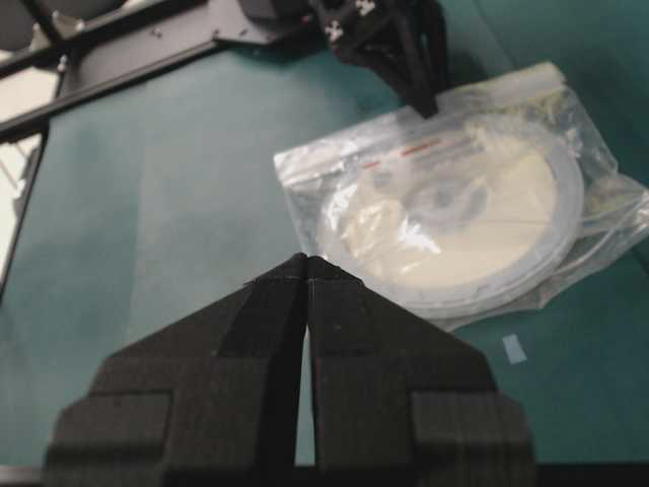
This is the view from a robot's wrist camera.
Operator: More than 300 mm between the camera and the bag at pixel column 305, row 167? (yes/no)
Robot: yes
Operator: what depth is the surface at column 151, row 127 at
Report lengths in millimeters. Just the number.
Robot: 657
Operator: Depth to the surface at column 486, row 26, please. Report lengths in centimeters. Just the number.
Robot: 58
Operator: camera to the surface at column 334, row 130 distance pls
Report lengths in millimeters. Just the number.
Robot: 556
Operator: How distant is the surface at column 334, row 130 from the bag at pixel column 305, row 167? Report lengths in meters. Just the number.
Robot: 0.05
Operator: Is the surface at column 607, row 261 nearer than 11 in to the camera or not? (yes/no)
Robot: no
